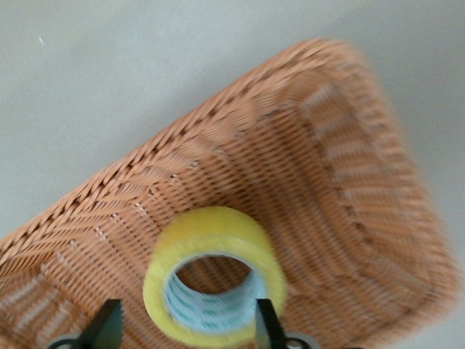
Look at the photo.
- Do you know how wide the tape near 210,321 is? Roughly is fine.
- 4 in
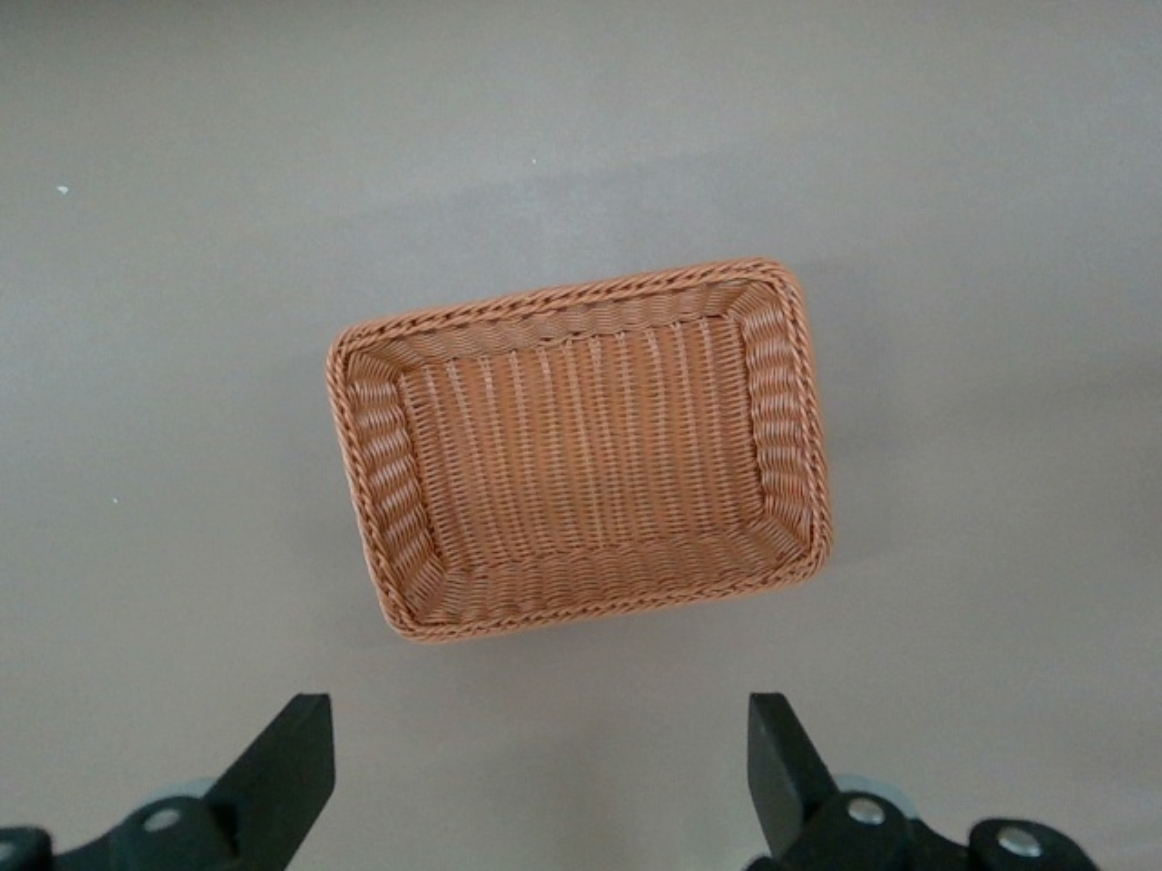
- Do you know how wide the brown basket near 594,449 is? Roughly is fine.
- 9 in
